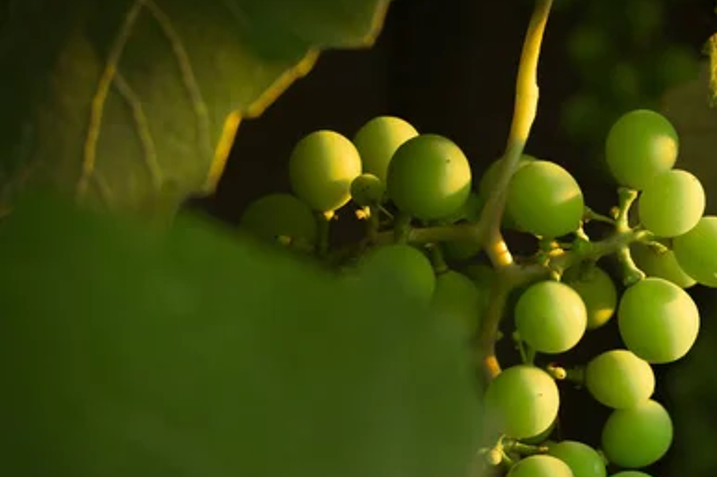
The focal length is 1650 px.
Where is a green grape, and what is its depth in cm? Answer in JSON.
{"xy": [716, 251], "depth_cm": 25.1}
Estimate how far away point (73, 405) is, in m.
0.128
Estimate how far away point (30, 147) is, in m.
0.197
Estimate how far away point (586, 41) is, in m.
0.315
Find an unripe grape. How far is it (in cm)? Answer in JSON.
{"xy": [658, 320], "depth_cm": 24.9}
